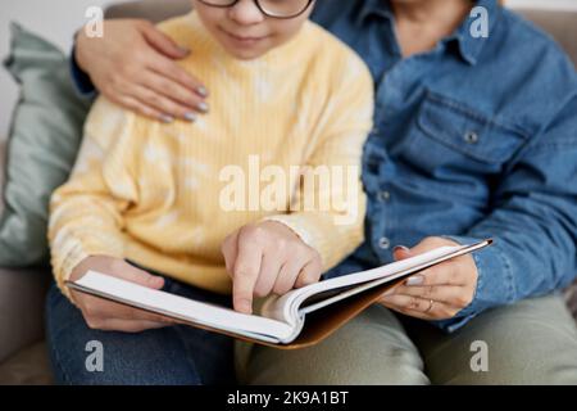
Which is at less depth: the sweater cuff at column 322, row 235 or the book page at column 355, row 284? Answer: book page
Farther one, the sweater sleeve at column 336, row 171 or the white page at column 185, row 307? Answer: sweater sleeve
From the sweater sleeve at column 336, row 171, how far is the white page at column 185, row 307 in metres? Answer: 0.35
